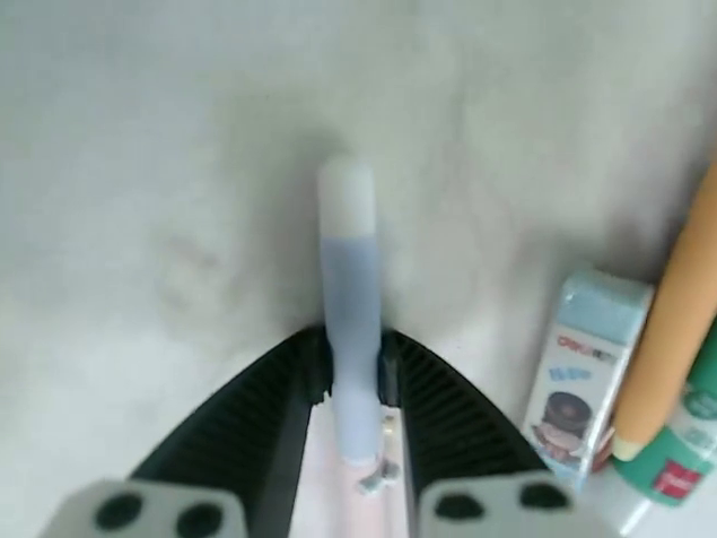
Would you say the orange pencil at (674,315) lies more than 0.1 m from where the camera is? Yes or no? Yes.
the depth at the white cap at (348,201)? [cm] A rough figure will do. Around 12 cm.
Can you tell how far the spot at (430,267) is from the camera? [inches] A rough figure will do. Maybe 5 in.
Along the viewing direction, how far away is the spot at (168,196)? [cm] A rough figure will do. I'd say 12 cm.
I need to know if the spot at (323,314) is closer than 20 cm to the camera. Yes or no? Yes.
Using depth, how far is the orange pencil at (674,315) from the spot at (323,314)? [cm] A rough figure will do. Best guess: 9 cm.
